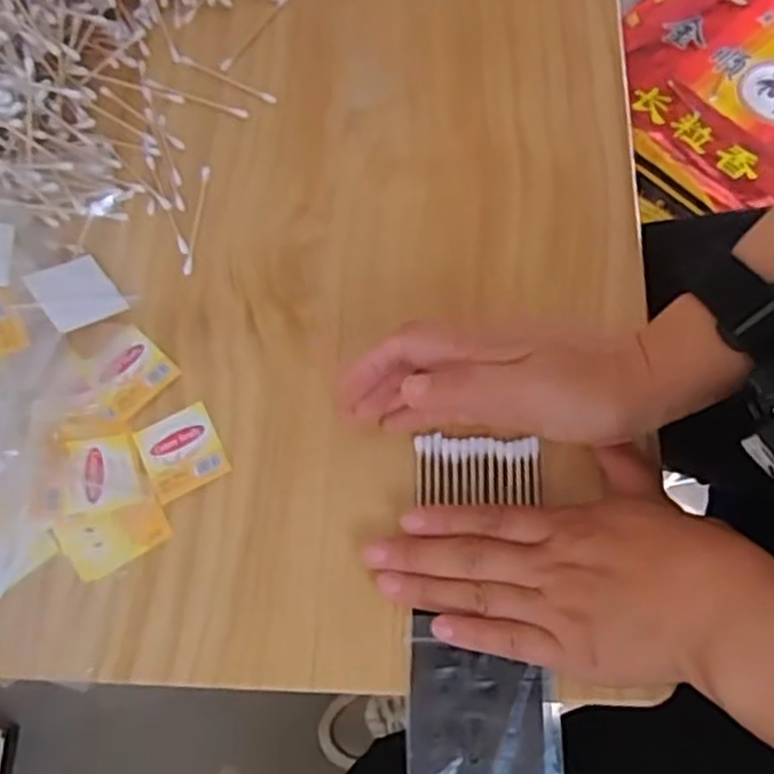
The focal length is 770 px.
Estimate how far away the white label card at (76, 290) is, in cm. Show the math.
Edge pixels: (23, 278), (128, 309)
True size ≈ 6.0 cm
Apparent size = √((128 − 23)² + (309 − 278)²) = 109 px
Depth = focal length × true size ÷ apparent size = 770 × 6.0 ÷ 109 = 42.4 cm
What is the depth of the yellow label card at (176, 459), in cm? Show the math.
Edge pixels: (144, 472), (219, 436)
True size ≈ 4.2 cm
Apparent size = √((219 − 144)² + (472 − 436)²) = 83 px
Depth = focal length × true size ÷ apparent size = 770 × 4.2 ÷ 83 = 39.0 cm
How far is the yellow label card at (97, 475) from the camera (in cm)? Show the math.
Edge pixels: (58, 481), (145, 481)
True size ≈ 4.4 cm
Apparent size = 145 − 58 = 87 px
Depth = focal length × true size ÷ apparent size = 770 × 4.4 ÷ 87 = 38.9 cm
